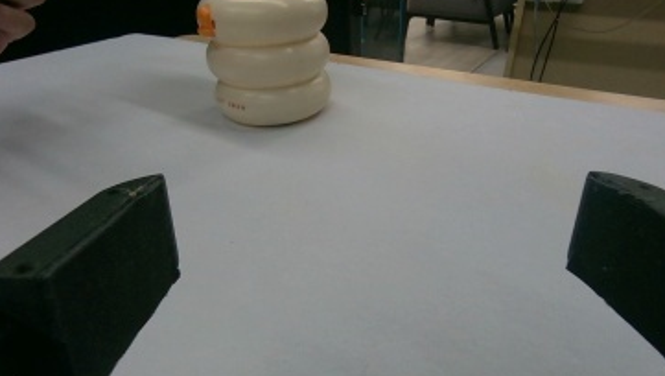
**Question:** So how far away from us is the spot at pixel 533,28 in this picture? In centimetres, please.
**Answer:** 135.7

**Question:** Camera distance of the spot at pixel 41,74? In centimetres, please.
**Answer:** 49.9

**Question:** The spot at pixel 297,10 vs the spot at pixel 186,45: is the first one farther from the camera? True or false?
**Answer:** False.

